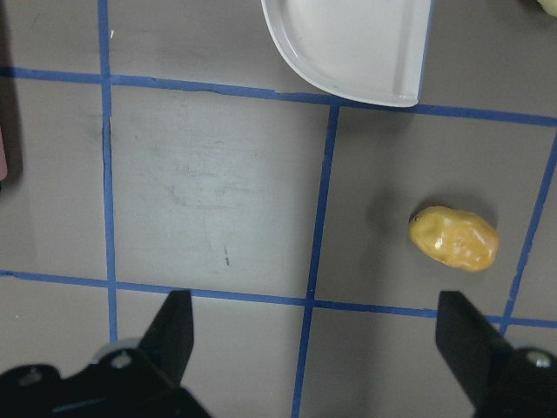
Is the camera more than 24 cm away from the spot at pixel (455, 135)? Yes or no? Yes
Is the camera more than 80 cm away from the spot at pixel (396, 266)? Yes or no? No
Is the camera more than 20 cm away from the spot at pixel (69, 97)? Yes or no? Yes
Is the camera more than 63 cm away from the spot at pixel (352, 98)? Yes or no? No
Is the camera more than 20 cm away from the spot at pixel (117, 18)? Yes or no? Yes
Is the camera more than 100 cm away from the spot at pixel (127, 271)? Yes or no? No
